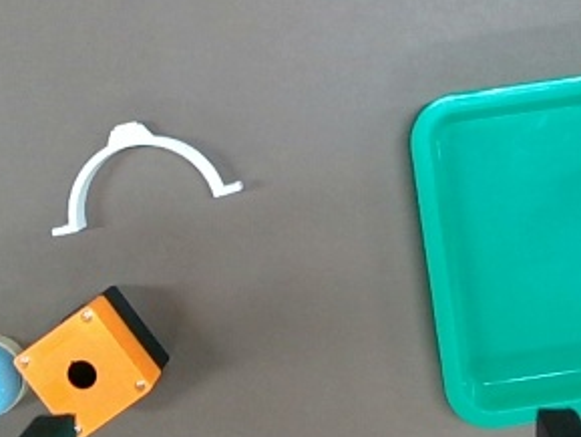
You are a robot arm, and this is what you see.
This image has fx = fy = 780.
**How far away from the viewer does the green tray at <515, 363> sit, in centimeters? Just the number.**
63.4

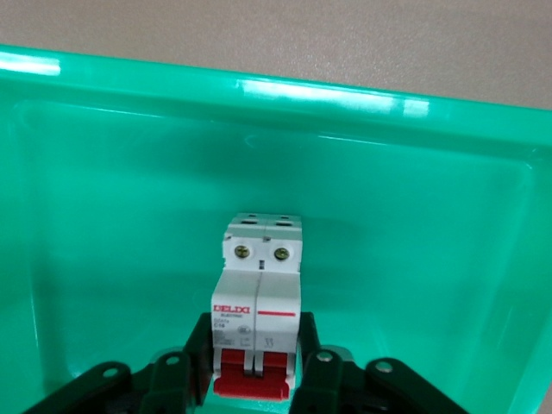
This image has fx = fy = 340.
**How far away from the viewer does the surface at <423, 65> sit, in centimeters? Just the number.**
16.2

